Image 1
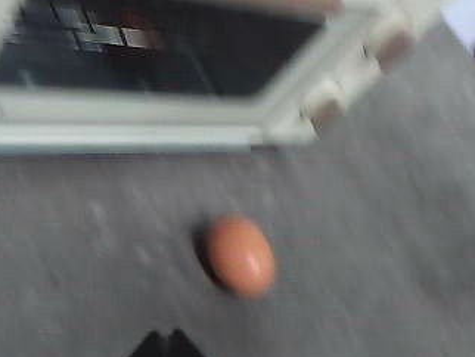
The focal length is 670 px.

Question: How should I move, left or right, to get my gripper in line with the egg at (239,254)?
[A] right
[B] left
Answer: [A]

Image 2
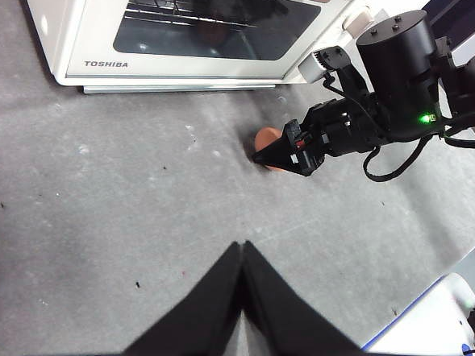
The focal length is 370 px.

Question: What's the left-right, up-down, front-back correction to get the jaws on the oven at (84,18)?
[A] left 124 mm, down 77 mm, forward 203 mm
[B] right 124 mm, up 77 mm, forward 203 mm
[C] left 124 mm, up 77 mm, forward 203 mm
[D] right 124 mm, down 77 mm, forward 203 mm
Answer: [C]

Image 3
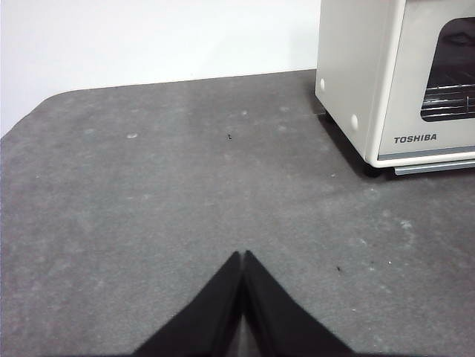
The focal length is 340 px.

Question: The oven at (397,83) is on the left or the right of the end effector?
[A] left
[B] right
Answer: [B]

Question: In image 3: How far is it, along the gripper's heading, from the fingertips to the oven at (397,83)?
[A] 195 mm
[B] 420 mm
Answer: [A]

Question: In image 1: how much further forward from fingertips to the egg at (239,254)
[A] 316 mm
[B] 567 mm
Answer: [A]

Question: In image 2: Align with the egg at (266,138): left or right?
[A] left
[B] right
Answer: [B]

